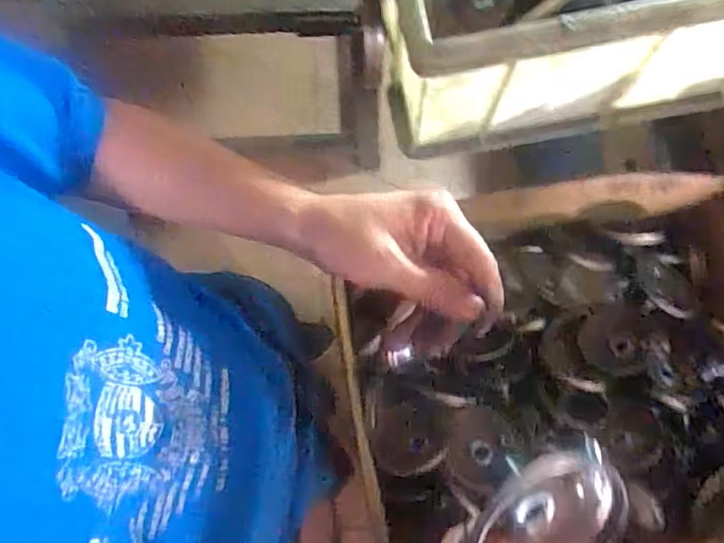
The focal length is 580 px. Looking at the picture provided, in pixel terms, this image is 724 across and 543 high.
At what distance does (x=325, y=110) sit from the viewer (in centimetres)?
157.8

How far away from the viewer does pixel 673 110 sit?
1.638ft

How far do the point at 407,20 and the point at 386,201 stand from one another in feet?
0.394

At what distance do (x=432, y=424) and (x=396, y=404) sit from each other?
1.58 inches

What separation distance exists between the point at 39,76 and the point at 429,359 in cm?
39.3

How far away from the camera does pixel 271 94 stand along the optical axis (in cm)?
157.8

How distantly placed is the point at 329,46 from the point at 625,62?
1.137 meters

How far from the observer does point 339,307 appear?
1.863ft

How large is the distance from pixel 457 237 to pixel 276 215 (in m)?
0.103

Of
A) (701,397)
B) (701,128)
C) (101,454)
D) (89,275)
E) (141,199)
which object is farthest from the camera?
(701,128)

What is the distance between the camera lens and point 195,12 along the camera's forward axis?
92.1cm

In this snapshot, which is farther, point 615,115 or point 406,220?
point 615,115

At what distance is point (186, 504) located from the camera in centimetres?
32.6

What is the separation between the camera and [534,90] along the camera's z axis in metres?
0.424

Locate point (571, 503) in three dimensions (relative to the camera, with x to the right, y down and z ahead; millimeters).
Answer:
(99, 110, 272)

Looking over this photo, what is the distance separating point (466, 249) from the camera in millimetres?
298

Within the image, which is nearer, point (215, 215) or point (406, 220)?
point (406, 220)

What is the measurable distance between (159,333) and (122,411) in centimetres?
5.1

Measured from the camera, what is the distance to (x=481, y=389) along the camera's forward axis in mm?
568

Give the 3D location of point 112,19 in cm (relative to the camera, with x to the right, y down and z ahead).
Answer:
(-39.1, -39.5, 92.9)

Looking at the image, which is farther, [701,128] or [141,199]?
[701,128]

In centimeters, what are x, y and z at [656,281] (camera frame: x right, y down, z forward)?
(33.1, 1.1, 63.8)

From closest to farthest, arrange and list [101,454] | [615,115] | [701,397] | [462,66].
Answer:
[101,454]
[462,66]
[615,115]
[701,397]
